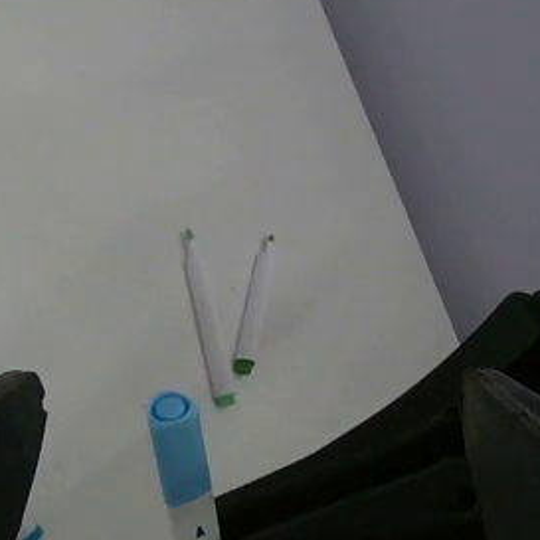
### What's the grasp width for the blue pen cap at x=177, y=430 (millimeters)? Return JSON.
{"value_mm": 11}

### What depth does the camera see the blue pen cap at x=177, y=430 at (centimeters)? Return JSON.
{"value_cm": 18.5}

